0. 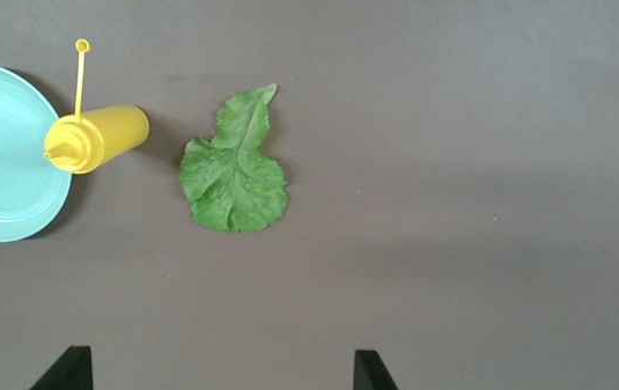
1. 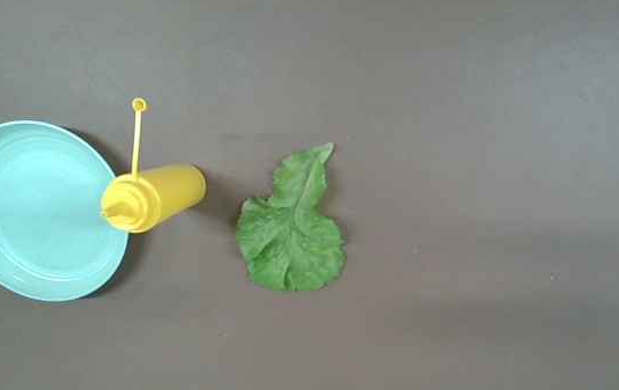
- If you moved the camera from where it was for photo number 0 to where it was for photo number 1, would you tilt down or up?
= up
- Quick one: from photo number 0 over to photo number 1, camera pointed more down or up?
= up
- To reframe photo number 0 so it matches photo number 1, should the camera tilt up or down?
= up
